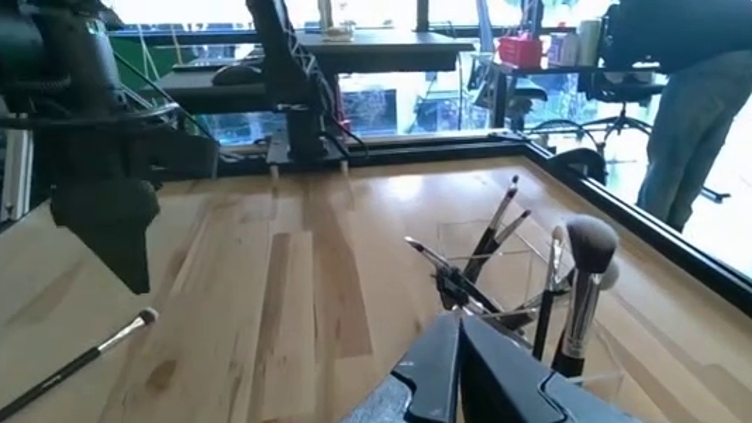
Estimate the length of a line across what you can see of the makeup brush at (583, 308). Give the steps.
Actual size: about 8.2 cm
Edge pixels: (577, 375), (593, 218)
Size in pixels = sqrt((593 - 577)^2 + (375 - 218)^2) = 158 px
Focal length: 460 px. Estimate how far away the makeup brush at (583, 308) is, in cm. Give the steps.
Depth = focal length * actual size / size in pixels = 460 * 8.2 / 158 = 23.9 cm
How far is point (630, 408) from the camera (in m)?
0.304
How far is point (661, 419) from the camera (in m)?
0.295
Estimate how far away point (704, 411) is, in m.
0.300
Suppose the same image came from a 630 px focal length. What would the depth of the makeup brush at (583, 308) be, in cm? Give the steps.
Depth = focal length * actual size / size in pixels = 630 * 8.2 / 158 = 32.7 cm
